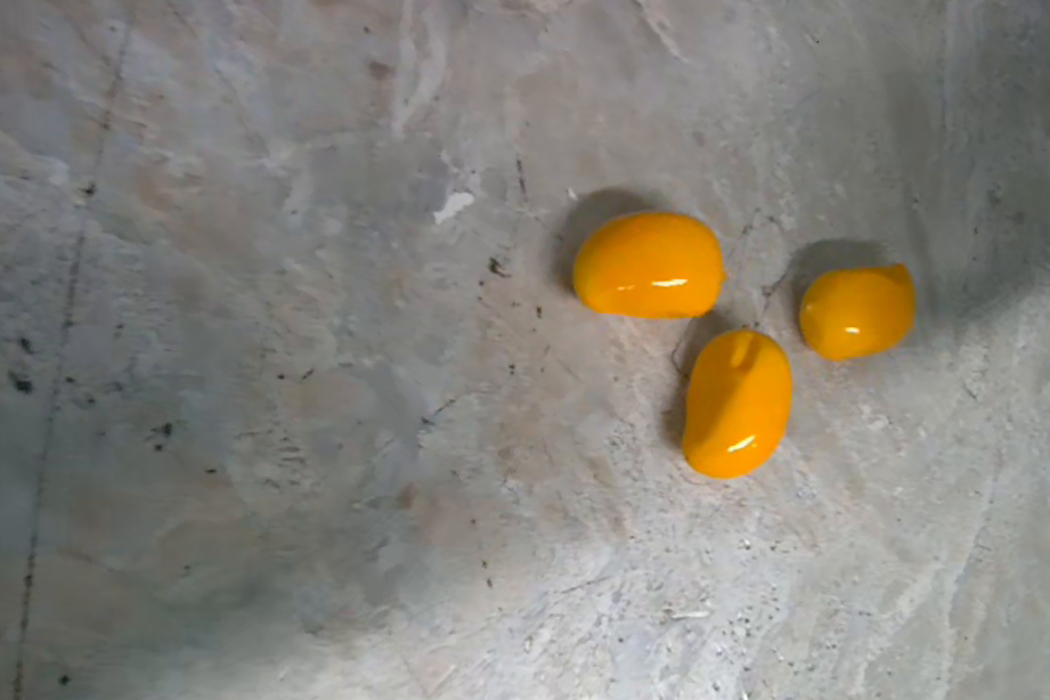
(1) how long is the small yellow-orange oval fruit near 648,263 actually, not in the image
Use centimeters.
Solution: 3.7
